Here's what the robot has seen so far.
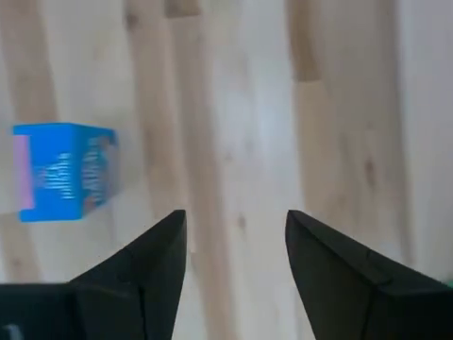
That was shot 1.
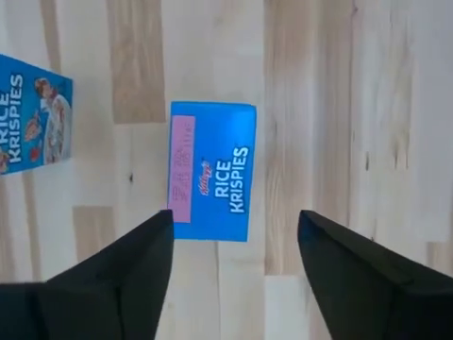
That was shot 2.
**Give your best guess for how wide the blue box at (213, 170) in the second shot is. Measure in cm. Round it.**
roughly 4 centimeters

